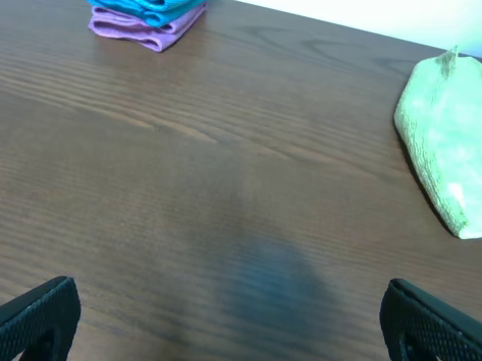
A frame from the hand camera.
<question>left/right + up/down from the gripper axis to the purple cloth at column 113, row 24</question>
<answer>left 14.1 centimetres, then up 6.4 centimetres</answer>
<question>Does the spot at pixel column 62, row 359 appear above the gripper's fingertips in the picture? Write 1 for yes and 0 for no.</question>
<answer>0</answer>
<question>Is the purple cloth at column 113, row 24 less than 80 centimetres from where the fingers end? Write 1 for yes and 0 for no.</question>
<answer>1</answer>
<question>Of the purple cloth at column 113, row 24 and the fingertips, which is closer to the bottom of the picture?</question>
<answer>the fingertips</answer>
